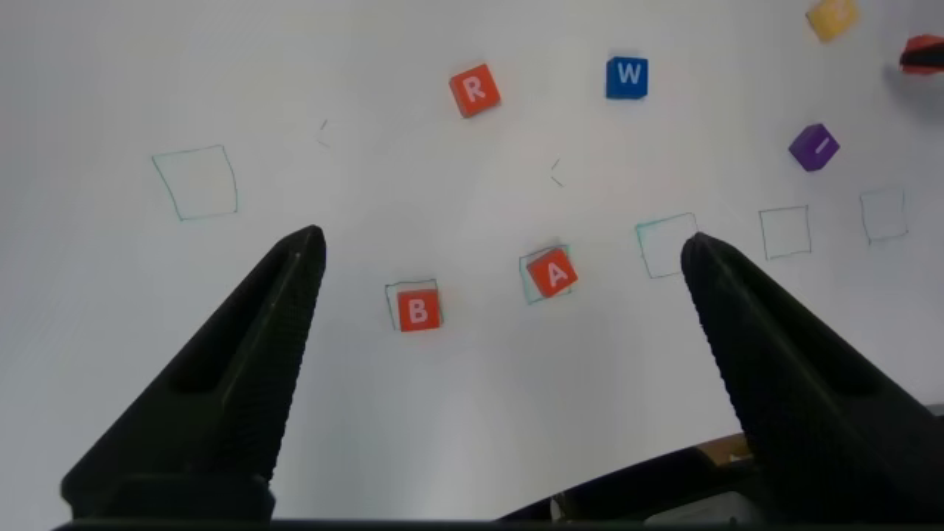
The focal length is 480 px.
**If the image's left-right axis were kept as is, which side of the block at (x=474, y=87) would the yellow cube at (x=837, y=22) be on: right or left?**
right

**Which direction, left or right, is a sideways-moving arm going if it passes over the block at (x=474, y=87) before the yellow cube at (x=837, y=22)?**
right

